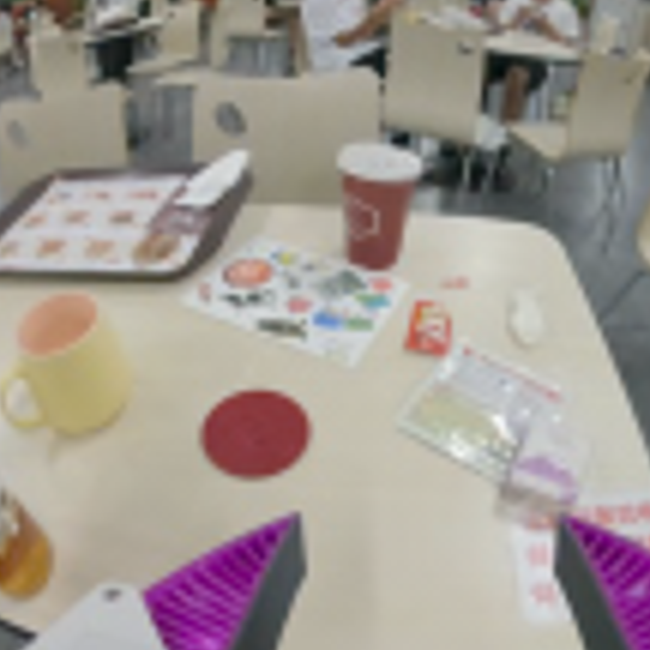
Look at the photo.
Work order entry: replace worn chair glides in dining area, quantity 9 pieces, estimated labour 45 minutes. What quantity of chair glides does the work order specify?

9 pieces

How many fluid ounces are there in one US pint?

There are 16 US fluid ounces in one US pint.

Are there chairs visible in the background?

Yes, there are.

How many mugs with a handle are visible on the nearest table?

There is one mug with a handle visible on the nearest table.

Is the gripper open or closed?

The gripper is open.

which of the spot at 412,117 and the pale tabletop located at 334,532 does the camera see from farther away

the spot at 412,117

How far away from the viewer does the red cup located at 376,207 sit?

around 54.8 centimetres

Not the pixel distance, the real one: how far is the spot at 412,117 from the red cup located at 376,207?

around 148.0 centimetres

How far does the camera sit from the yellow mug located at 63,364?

around 37.5 centimetres

